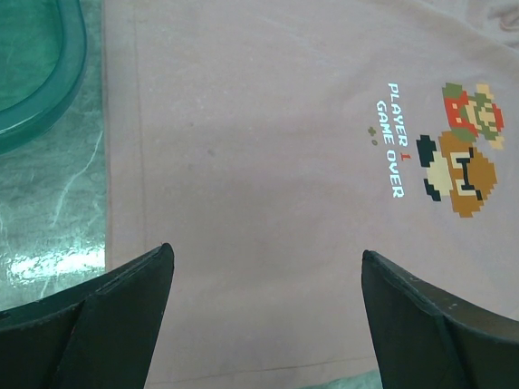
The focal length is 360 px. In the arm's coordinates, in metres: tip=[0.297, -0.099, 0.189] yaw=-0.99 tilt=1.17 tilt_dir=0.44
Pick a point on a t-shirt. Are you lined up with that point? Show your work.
T-shirt: pixel (294, 134)
Spot straight below the gripper: (208, 284)
Gap right in the image ≈ 0.078 m
Gap up in the image ≈ 0.155 m
Image right, in the arm's axes = (cos(yaw), sin(yaw)) = (cos(-0.99), sin(-0.99)) = (0.549, -0.836)
Image up, in the arm's axes = (-sin(yaw), cos(yaw)) = (0.836, 0.549)
Move = gap right * image right + gap up * image up = 0.078 * (0.549, -0.836) + 0.155 * (0.836, 0.549) = (0.172, 0.020) m
New position = tip + move = (0.297, -0.099) + (0.172, 0.020) = (0.469, -0.079) m
Length of the move = sqrt(0.172^2 + 0.020^2) = 0.173 m
Lined up (within 0.02 m)? 0.173 >= 0.02, so no
